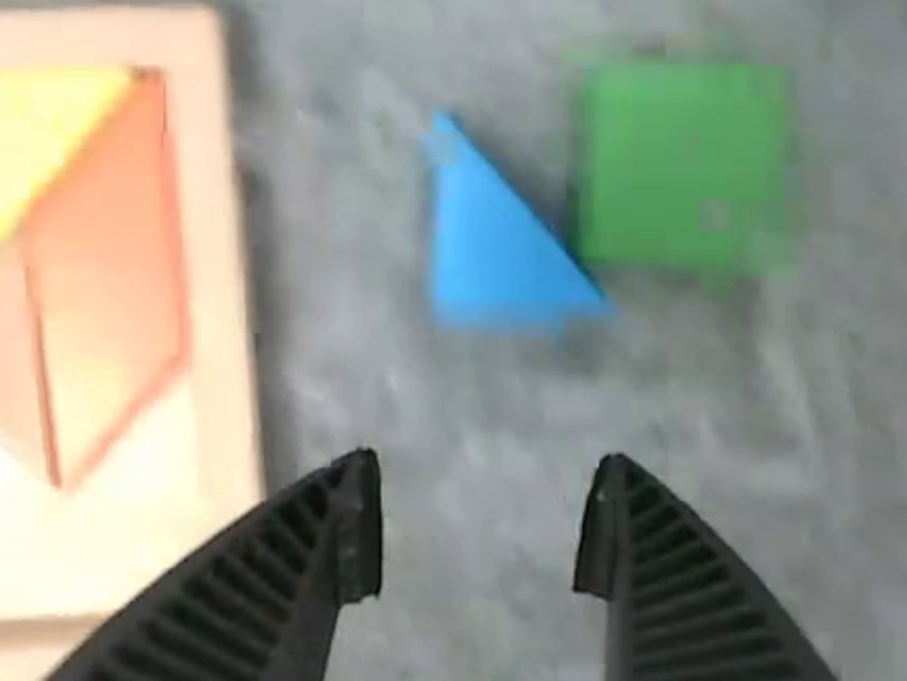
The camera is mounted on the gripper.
Prompt: Which has fewer pixel columns between it and the image's right edge: the blue triangle or the green square?
Response: The green square.

Prompt: Assuming x increases rightward, does the green square have a smaller x-coordinate than the image's centre pixel?
Response: No.

